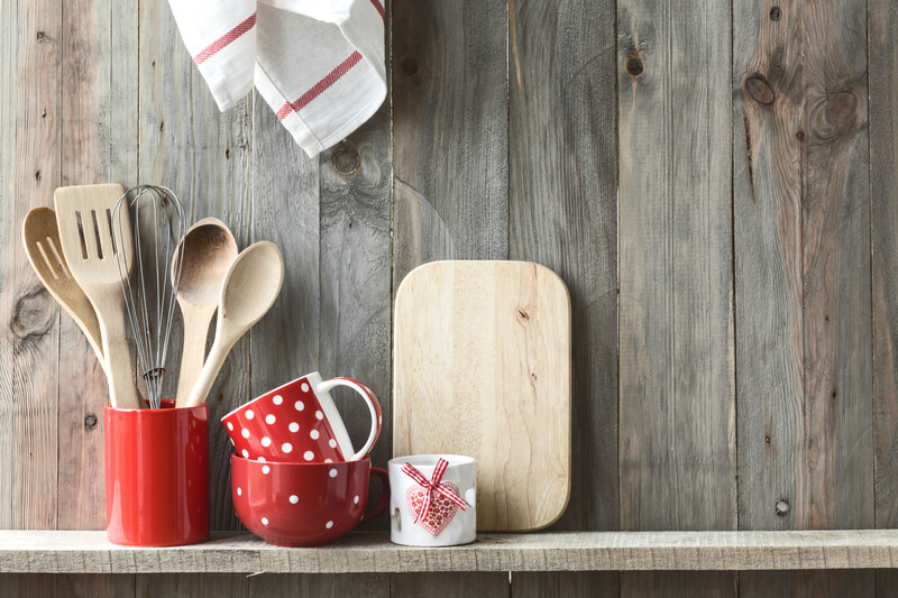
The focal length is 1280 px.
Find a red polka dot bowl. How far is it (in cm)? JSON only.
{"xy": [304, 498], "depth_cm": 109.3}
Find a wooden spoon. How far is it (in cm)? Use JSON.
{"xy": [199, 292], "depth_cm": 119.5}
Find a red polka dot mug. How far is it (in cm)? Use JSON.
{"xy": [300, 423], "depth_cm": 111.2}
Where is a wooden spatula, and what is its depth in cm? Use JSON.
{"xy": [100, 273], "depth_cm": 117.9}
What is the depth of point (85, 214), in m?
1.195
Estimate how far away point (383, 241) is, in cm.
121.6
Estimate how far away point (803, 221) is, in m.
1.211
